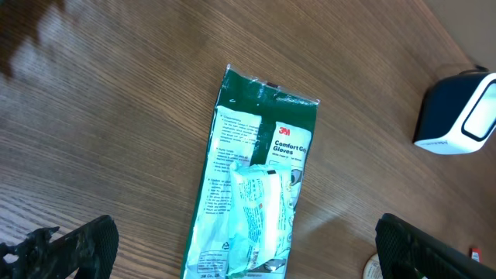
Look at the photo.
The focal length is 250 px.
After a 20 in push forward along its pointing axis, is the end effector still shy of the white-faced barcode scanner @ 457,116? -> No.
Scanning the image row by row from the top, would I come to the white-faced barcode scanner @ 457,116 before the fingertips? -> Yes.
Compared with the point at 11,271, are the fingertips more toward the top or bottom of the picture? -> Top.
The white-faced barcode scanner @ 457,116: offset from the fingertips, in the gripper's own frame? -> Right by 300 mm, then down by 54 mm, then forward by 264 mm.
